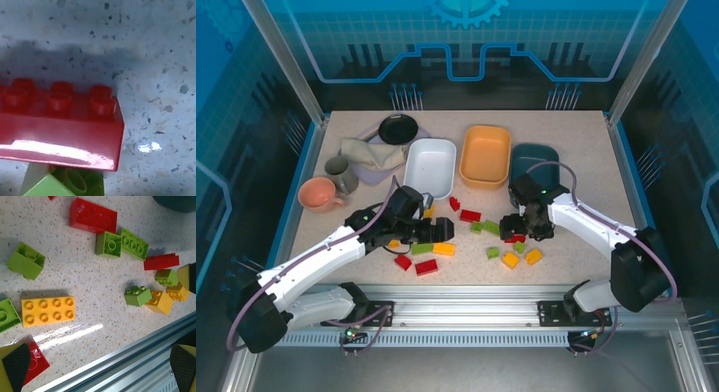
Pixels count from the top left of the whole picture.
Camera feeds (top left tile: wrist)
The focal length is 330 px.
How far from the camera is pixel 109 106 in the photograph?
0.116 m

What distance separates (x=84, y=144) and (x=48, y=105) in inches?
0.76

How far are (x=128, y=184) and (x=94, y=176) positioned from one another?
0.75 inches

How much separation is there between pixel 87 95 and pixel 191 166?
0.062 m

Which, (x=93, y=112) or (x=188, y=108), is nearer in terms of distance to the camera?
(x=93, y=112)

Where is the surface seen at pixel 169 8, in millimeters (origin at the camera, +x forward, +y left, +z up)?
(133, -27, 34)

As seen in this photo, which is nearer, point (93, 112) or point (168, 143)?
point (93, 112)

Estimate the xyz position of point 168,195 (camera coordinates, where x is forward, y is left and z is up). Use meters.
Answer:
(0.160, -0.033, -0.047)

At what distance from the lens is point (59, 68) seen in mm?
139

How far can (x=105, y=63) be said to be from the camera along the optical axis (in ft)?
0.454

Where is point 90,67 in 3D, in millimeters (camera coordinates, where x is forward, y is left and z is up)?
(139, 3, 13)

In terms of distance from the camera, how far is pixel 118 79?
141 millimetres

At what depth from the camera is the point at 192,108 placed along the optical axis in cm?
14.6

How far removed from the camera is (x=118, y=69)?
0.458 ft

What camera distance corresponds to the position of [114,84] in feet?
0.465

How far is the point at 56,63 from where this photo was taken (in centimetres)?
13.8

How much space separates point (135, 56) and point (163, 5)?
0.87 inches

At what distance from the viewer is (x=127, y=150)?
15.2 centimetres

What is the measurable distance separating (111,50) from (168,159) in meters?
0.057
